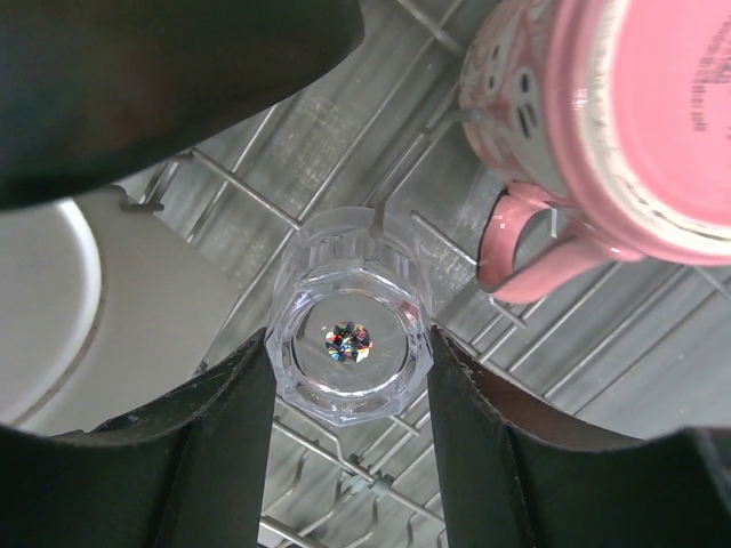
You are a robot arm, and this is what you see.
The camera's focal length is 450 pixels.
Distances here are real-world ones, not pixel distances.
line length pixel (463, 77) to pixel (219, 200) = 144 millimetres
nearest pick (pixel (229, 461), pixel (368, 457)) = Pixel (229, 461)
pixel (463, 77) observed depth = 186 millimetres
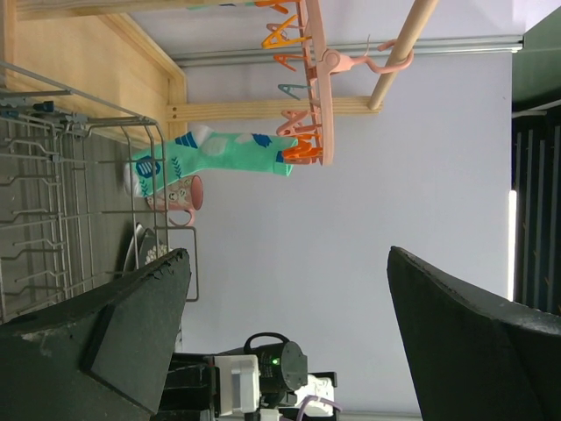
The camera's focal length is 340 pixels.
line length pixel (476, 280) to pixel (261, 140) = 691 millimetres
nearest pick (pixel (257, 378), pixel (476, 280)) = Pixel (257, 378)
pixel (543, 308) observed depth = 2423 millimetres
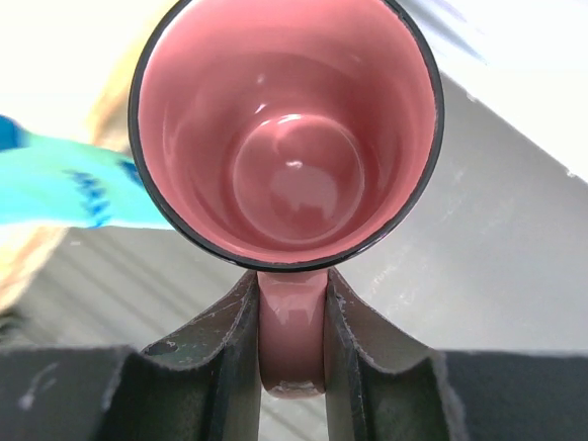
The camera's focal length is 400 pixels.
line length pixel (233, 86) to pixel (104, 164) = 163 millimetres
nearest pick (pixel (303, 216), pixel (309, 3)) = Pixel (309, 3)
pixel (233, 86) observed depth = 140 millimetres
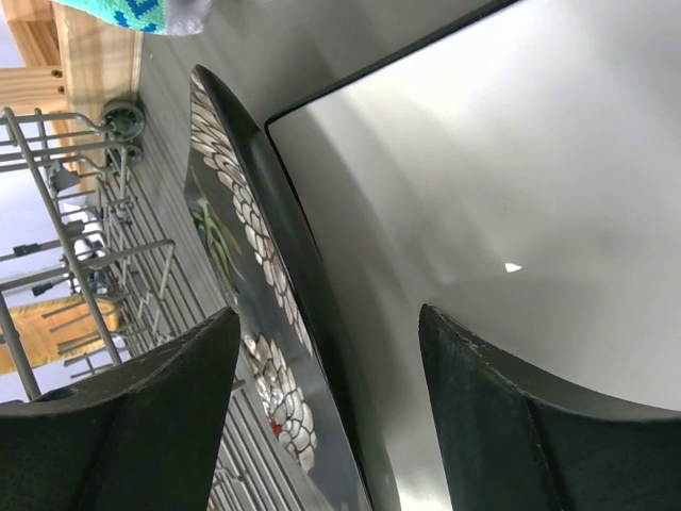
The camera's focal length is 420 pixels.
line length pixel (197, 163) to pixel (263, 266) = 67 millimetres
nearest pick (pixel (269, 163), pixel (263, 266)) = Pixel (269, 163)
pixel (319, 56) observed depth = 166 millimetres
